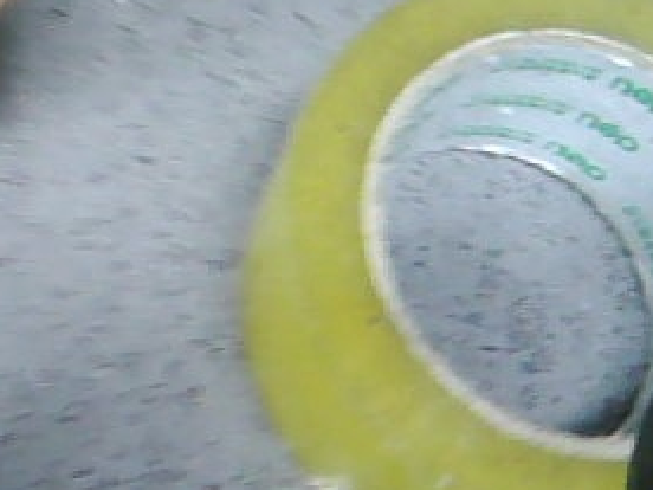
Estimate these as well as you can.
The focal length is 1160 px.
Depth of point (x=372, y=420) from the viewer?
18.8 centimeters.
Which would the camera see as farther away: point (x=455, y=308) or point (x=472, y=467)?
Point (x=455, y=308) is further away.
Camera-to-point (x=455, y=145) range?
It's 26.4 centimeters away.
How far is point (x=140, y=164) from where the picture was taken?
24.6 centimeters.
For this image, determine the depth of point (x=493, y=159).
I'd estimate 26.9 centimeters.
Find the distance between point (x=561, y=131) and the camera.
Looks like 25.5 centimeters.
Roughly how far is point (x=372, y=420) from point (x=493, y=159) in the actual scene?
Estimated: 9.9 centimeters.
